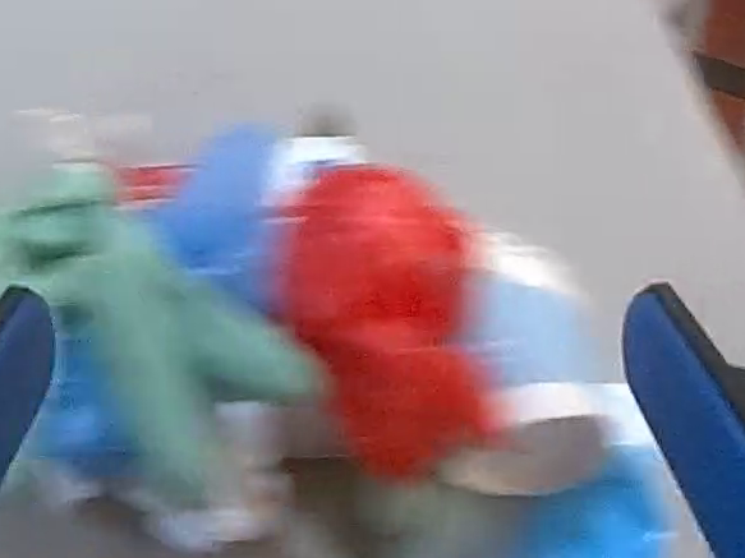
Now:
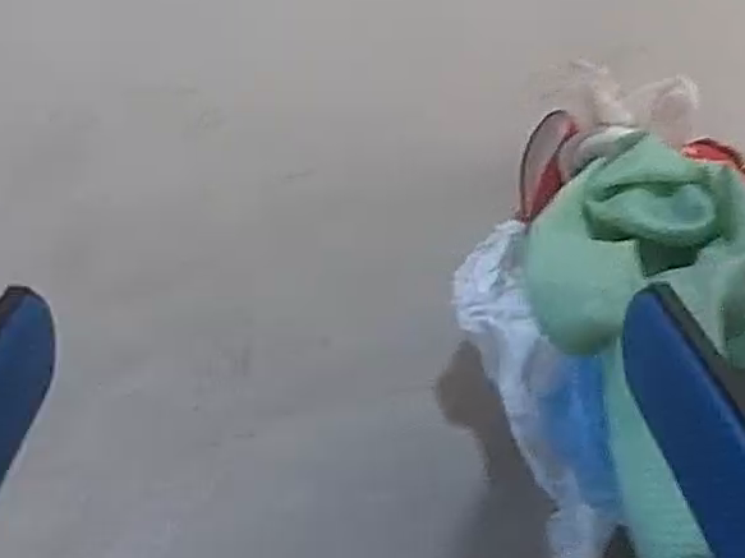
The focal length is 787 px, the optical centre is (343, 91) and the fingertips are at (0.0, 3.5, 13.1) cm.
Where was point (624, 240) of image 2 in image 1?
[22, 250]
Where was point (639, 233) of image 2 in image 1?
[28, 244]
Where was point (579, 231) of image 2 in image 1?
out of view
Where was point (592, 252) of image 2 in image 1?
out of view
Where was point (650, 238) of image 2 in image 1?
[34, 248]
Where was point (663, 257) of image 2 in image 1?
[43, 262]
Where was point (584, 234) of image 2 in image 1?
out of view
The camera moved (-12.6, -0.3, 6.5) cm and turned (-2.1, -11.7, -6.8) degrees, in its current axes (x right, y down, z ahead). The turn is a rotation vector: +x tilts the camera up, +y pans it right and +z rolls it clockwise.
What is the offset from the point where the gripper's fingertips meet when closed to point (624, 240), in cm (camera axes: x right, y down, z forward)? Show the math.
Match in image 1: (22, 250)
Lens distortion: too large to triangulate
Depth by eye ~ 17.5 cm
Right of the camera ~ 6.6 cm
Down from the camera ~ 3.5 cm
Offset = (right, down, depth) - fingertips = (6.6, 3.5, 17.5) - (0.0, 3.5, 13.1) = (6.6, 0.0, 4.4) cm
Between the fingers? no
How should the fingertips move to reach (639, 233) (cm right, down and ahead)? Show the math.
Match in image 1: (28, 244)
Lens distortion: too large to triangulate
Depth by eye ~ 17.7 cm
Right of the camera ~ 7.1 cm
Down from the camera ~ 3.4 cm
Offset = (right, down, depth) - fingertips = (7.1, 3.4, 17.7) - (0.0, 3.5, 13.1) = (7.1, -0.1, 4.6) cm
Between the fingers? no
